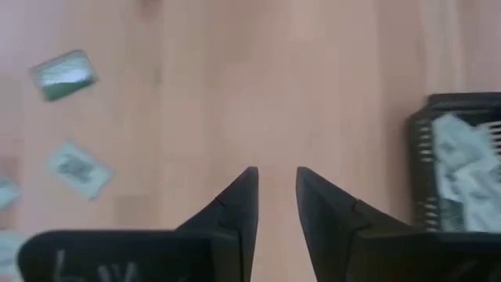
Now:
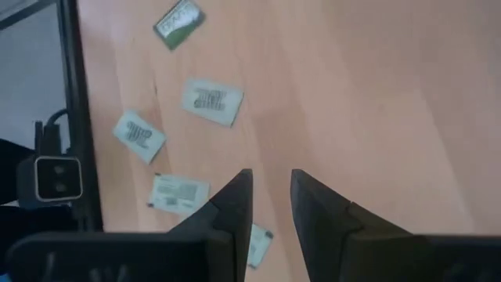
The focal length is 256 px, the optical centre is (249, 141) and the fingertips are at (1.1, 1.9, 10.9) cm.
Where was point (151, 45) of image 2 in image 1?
[25, 86]
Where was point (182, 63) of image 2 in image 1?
[57, 118]
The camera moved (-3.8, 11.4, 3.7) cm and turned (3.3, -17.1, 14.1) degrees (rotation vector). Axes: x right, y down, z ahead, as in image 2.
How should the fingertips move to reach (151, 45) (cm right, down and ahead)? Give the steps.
Same point in image 1: (25, 86)
Lens distortion: small
Without the rotation = (25, 86) rotated by (-3.3, 17.1, -14.1) degrees = (131, 147)
Disparity in y = 147 - 45 = 102 px
Pixels from centre = 147 - 141 = 6 px
Depth = (focal length · move down - pixels from centre · move ahead) / disparity = (256 · 11.4 - 6 · 3.7) / 102 = (2918.4 - 22.2) / 102 = 2896.2 / 102 = 28.4 cm
Right of the camera = (x - centre x) · depth / focal length = (151 - 249) · 28.4 / 256 = -10.9 cm
Down from the camera = (y - centre y) · depth / focal length = (45 - 141) · 28.4 / 256 = -10.6 cm
Offset = (right, down, depth) - fingertips = (-10.9, -10.6, 28.4) - (1.1, 1.9, 10.9) = (-12.0, -12.5, 17.5) cm
Between the fingers? no
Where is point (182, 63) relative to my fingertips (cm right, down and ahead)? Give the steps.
Same point in image 1: (57, 118)
Lens distortion: small
Without the rotation = (57, 118) rotated by (-3.3, 17.1, -14.1) degrees = (158, 167)
Disparity in y = 167 - 63 = 104 px
Pixels from centre = 167 - 141 = 26 px
Depth = (focal length · move down - pixels from centre · move ahead) / disparity = (256 · 11.4 - 26 · 3.7) / 104 = (2918.4 - 96.2) / 104 = 2822.2 / 104 = 27.1 cm
Right of the camera = (x - centre x) · depth / focal length = (182 - 249) · 27.1 / 256 = -7.1 cm
Down from the camera = (y - centre y) · depth / focal length = (63 - 141) · 27.1 / 256 = -8.3 cm
Offset = (right, down, depth) - fingertips = (-7.1, -8.3, 27.1) - (1.1, 1.9, 10.9) = (-8.2, -10.2, 16.2) cm
Between the fingers? no
